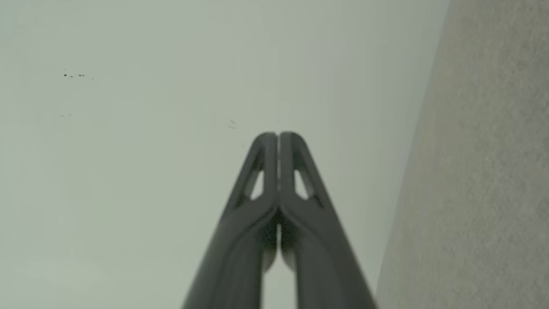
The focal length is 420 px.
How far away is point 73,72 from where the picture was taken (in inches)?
21.22

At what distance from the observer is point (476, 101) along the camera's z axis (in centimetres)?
26.9

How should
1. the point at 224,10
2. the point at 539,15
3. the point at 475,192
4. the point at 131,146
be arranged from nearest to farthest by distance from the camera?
the point at 539,15 → the point at 475,192 → the point at 224,10 → the point at 131,146

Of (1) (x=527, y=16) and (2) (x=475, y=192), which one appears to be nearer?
(1) (x=527, y=16)

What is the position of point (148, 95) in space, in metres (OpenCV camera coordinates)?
(-0.169, -0.080, 0.557)

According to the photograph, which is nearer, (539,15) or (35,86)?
(539,15)

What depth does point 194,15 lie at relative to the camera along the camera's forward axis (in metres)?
0.496

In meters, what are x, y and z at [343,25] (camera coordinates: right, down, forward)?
(0.085, -0.161, 0.506)

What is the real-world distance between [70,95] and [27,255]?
0.346 meters

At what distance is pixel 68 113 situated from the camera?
0.574 metres

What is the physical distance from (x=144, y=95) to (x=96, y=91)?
6.5cm

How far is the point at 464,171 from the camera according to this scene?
0.290 m

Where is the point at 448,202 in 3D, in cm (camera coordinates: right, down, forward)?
(13.2, 3.6, 32.0)

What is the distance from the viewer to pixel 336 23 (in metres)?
0.505

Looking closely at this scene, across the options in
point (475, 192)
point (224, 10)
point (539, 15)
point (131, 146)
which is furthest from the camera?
point (131, 146)

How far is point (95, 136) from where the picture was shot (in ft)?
1.945

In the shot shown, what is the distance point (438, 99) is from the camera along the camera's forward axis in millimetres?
338

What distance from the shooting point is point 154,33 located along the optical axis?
509 millimetres

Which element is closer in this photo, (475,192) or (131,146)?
(475,192)

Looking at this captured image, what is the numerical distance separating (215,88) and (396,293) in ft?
1.097

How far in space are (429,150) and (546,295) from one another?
17.0 cm

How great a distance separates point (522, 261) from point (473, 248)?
56 millimetres

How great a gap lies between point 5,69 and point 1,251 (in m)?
0.359
